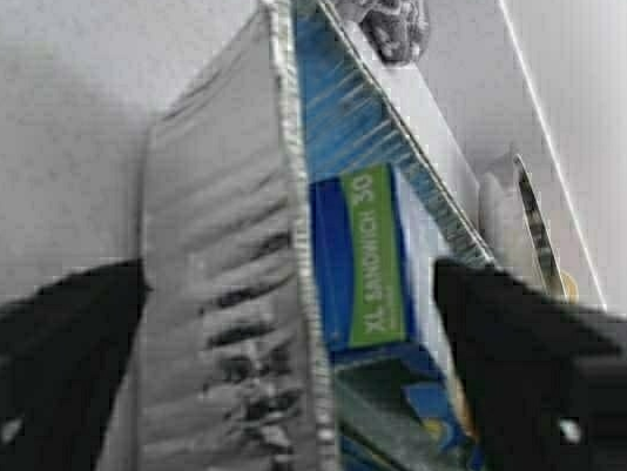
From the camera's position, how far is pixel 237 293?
197mm

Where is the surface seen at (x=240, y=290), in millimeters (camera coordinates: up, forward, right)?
(-14, 196, -19)

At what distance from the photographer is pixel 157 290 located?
0.213 metres

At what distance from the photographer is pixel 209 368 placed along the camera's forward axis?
7.64 inches

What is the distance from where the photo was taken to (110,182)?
0.771 ft

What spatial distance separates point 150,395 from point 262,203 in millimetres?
58

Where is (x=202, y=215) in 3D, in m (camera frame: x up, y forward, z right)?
(0.006, 0.213, -0.030)

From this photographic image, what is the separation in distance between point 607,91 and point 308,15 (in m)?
0.609

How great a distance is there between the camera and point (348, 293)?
0.245m

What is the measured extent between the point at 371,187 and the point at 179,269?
0.250ft

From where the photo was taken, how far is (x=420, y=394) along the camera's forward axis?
0.870 ft

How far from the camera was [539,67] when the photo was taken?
741mm

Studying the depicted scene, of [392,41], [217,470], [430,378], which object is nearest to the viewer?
[217,470]

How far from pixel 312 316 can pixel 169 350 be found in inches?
1.84

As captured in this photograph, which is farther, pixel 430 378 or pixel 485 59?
pixel 485 59

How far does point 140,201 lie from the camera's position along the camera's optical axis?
0.246 metres

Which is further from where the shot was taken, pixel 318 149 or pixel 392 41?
pixel 392 41

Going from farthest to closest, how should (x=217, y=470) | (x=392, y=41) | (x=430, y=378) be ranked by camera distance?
1. (x=392, y=41)
2. (x=430, y=378)
3. (x=217, y=470)

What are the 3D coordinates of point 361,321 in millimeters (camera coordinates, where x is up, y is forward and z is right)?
(-26, 239, 15)

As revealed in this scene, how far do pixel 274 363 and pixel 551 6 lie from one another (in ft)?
1.950

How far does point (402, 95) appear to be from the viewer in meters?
0.662

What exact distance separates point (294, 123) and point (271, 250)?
1.35 inches

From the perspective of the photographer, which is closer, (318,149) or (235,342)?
(235,342)
